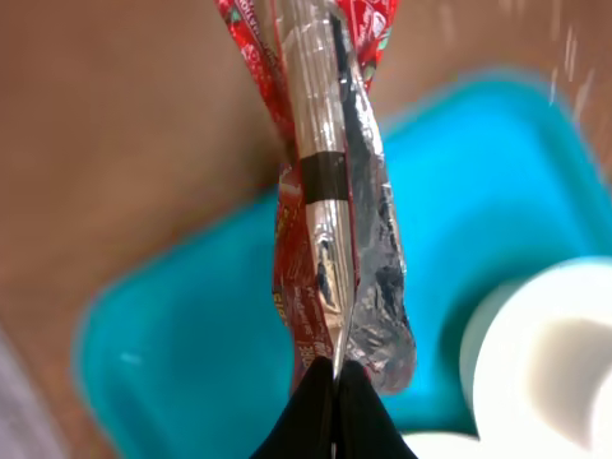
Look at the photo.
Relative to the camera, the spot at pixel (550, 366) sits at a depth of 7in.
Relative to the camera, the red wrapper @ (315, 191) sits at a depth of 3in.
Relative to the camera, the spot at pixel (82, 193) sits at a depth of 9in.
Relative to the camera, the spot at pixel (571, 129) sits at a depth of 9in.
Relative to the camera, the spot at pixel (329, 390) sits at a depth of 3in.
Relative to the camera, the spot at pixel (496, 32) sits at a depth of 9in.
